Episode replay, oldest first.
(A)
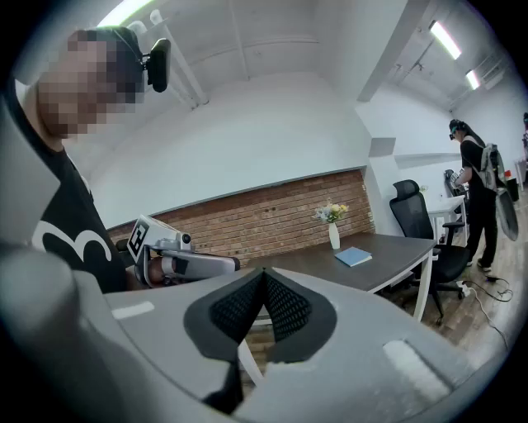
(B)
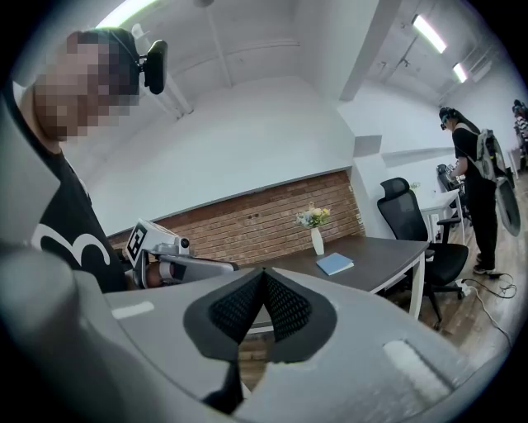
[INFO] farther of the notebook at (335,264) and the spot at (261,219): the spot at (261,219)
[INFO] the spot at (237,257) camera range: 1.17 m
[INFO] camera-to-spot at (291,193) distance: 1.22 m
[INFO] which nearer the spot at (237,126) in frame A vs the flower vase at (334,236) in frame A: the flower vase at (334,236) in frame A
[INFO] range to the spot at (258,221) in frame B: 1.21 m
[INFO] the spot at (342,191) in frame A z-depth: 1.19 m
